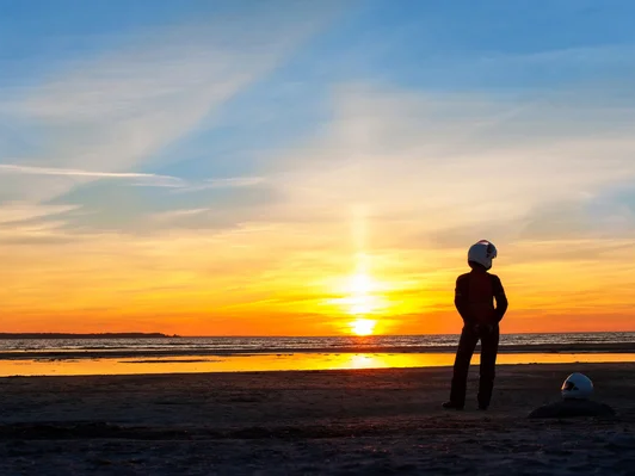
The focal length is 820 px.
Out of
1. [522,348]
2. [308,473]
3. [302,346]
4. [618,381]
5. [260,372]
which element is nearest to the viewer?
[308,473]

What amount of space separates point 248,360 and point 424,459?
109 ft

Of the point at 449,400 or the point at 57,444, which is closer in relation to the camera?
the point at 57,444

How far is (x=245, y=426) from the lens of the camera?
1096 cm

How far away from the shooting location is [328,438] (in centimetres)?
881

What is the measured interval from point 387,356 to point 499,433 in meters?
36.2

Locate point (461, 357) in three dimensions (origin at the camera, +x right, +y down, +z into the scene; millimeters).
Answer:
(2465, 2047, 14069)

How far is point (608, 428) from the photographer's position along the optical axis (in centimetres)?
867

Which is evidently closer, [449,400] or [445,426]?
[445,426]

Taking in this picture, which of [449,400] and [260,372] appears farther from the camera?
[260,372]

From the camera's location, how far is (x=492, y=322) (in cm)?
1411

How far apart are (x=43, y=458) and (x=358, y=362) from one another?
28.3 m

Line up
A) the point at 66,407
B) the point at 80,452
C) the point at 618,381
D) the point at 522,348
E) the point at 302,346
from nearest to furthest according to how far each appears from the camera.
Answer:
the point at 80,452
the point at 66,407
the point at 618,381
the point at 522,348
the point at 302,346

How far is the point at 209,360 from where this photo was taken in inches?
1620

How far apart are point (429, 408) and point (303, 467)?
7429 millimetres

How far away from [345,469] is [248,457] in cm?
114

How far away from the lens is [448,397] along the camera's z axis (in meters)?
15.5

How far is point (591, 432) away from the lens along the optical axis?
817cm

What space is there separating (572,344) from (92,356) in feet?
146

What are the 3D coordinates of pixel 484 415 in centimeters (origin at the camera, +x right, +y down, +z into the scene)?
(246, 263, 1212)

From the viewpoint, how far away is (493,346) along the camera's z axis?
1411 centimetres

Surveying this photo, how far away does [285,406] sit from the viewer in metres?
13.9

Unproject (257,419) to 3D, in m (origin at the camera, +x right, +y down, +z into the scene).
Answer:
(-0.90, 2.71, 12.26)
